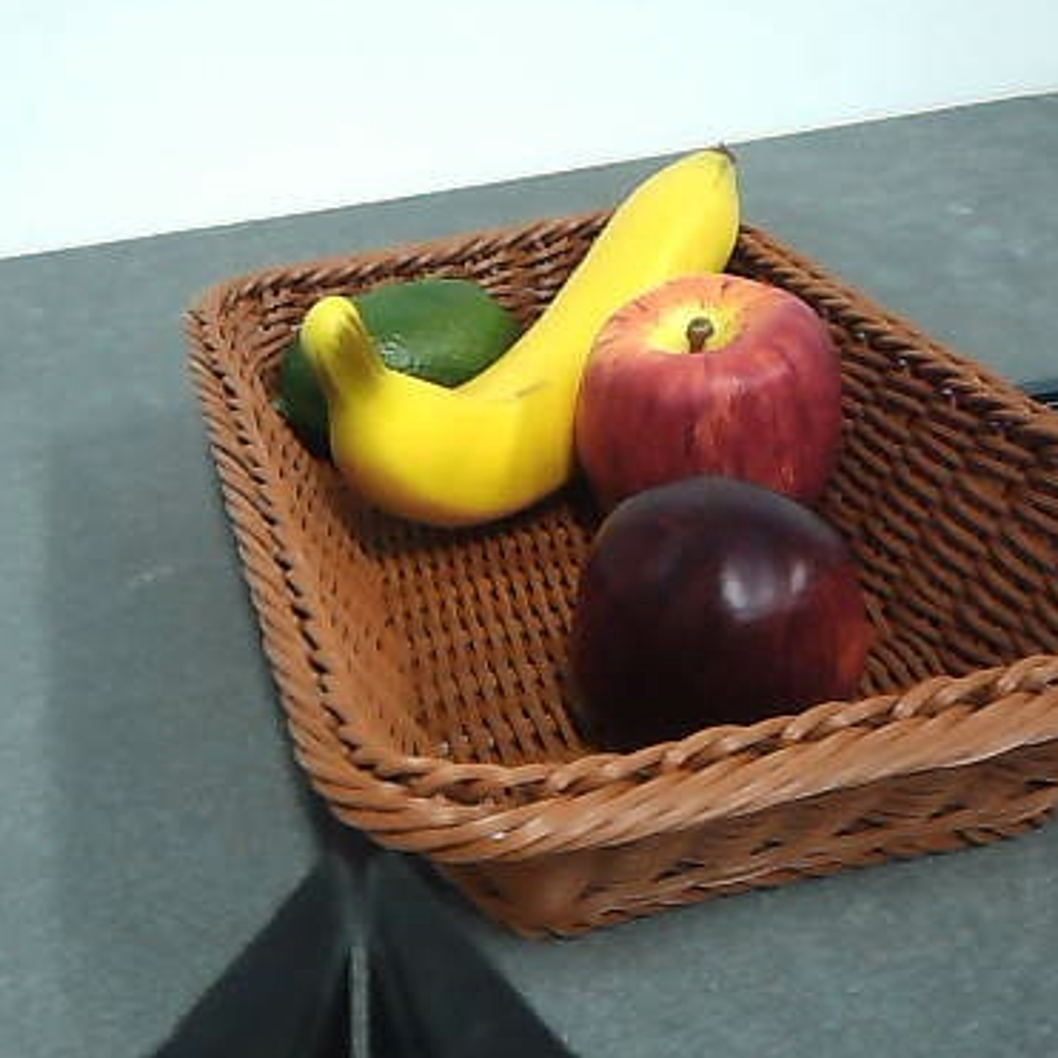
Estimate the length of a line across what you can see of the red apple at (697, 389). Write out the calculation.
Real size ≈ 6.6 cm
Edges: (579, 391), (841, 387)
Size in the image = sqrt((841 - 579)^2 + (391 - 387)^2) = 262 px
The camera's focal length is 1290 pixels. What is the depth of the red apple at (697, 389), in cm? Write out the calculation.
Depth = focal length * real size / size in the image = 1290 * 6.6 / 262 = 32.5 cm
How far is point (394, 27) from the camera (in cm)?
68.5
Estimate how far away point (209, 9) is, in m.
0.661
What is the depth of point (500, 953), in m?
0.266
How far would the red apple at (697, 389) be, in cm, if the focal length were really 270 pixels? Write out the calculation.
Depth = focal length * real size / size in the image = 270 * 6.6 / 262 = 6.8 cm
